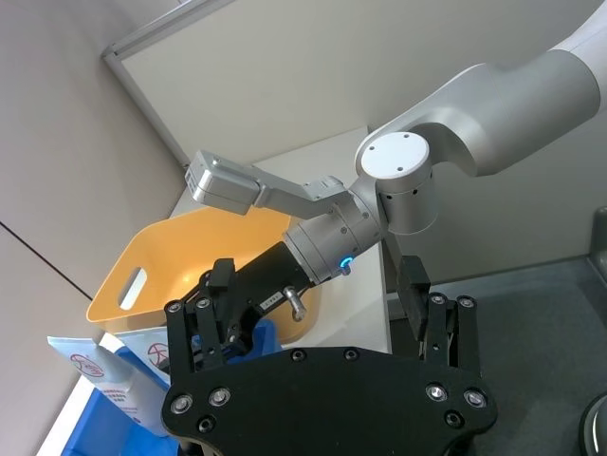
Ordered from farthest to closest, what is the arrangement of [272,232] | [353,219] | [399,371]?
[272,232] → [353,219] → [399,371]

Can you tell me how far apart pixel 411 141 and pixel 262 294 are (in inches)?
6.70

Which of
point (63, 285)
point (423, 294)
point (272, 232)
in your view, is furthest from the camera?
point (63, 285)

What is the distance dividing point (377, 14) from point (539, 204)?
27.99 inches

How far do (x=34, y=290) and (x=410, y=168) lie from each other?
612 millimetres

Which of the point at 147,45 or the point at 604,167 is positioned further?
the point at 604,167

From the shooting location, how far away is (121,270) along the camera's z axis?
0.516m

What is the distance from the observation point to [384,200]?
0.304 metres

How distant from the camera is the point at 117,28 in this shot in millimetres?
909

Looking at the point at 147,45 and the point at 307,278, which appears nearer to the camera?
the point at 307,278

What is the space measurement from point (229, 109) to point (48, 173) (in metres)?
0.420

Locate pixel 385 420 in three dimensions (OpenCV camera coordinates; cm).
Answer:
(2.3, 5.3, 10.2)

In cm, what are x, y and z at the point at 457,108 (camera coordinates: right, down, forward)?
(12.6, -9.8, 30.2)

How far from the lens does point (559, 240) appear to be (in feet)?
3.785

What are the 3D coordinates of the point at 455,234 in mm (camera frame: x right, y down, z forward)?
(473, 16, 1151)

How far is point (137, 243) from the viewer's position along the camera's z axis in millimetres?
542

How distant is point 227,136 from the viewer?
963mm

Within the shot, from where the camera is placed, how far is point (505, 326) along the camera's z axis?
1212 mm

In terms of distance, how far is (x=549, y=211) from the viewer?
3.540 ft

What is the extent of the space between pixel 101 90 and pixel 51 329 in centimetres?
52.4

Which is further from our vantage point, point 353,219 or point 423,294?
point 353,219

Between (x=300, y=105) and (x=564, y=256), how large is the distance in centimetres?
98.7

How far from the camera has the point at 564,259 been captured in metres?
1.213
